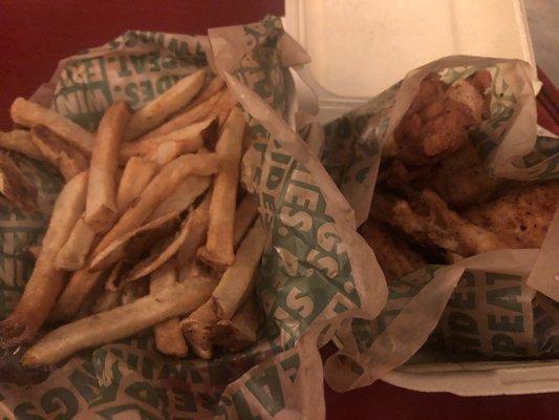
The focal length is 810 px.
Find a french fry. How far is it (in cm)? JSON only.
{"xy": [119, 321], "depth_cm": 41.0}
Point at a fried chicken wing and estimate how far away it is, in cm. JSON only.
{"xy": [435, 224], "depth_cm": 44.1}
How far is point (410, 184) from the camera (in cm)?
47.6
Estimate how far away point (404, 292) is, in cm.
42.8
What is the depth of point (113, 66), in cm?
51.1
